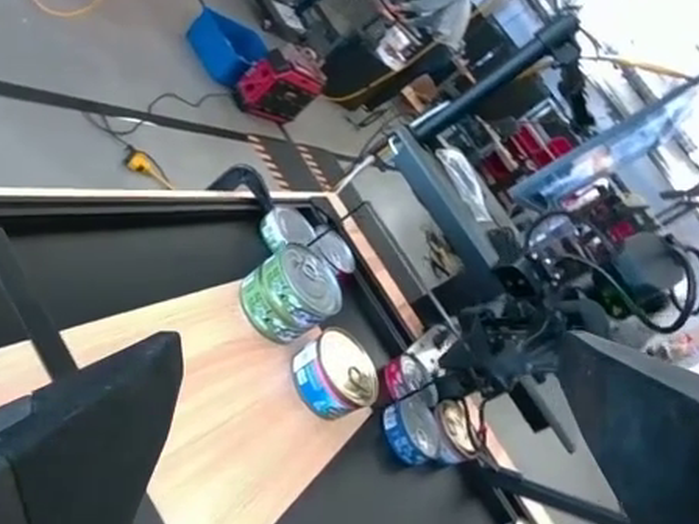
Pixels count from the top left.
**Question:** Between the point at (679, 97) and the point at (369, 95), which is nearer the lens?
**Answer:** the point at (679, 97)

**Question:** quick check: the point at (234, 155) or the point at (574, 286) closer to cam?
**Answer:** the point at (574, 286)

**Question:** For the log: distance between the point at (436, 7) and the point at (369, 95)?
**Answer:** 40.9 inches

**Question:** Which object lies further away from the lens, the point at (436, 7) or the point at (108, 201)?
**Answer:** the point at (436, 7)

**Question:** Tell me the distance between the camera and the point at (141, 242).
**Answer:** 20.0 inches

